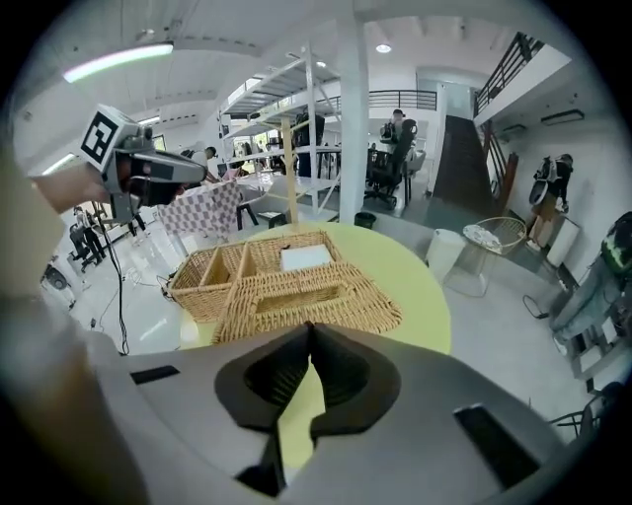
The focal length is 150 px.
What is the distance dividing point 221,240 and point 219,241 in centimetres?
5.7

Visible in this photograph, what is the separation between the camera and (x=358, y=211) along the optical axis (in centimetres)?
184.4

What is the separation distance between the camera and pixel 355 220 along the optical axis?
1785mm

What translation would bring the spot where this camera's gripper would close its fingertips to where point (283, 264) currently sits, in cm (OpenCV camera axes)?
(-4.7, -2.5, 16.2)

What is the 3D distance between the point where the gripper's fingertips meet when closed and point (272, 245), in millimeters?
237

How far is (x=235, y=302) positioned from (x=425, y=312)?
0.34m

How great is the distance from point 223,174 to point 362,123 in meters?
5.18

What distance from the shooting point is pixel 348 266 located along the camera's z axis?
240 mm

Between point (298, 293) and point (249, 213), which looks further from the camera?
point (249, 213)

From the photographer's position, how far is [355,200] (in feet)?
5.51

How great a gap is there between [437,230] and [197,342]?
168.3 centimetres

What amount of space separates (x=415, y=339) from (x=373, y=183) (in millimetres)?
2149

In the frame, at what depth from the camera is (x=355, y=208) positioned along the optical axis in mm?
1750

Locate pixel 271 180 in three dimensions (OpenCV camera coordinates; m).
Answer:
(-0.627, -1.032, 2.040)

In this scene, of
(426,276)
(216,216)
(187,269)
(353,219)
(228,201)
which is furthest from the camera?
(353,219)

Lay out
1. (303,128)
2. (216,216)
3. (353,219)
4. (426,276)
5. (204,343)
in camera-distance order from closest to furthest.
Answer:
(204,343) → (426,276) → (303,128) → (216,216) → (353,219)

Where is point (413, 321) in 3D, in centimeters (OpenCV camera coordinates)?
(18.7, 13.4, 23.3)

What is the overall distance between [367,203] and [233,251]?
79.90 inches

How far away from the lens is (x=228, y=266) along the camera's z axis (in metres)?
0.32

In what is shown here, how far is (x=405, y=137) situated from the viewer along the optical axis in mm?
1315

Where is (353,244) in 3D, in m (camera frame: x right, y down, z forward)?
(0.122, -0.017, 0.450)

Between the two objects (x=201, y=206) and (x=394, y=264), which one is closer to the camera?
(x=394, y=264)

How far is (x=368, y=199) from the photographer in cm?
210.8

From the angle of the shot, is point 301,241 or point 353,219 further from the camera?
point 353,219

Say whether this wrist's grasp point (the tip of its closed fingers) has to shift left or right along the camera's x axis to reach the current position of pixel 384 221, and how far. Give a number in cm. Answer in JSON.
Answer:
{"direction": "right", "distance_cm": 88.2}

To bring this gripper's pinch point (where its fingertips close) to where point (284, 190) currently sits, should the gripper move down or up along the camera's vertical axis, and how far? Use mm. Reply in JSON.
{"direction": "up", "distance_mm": 505}

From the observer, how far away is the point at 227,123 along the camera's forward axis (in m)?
3.98
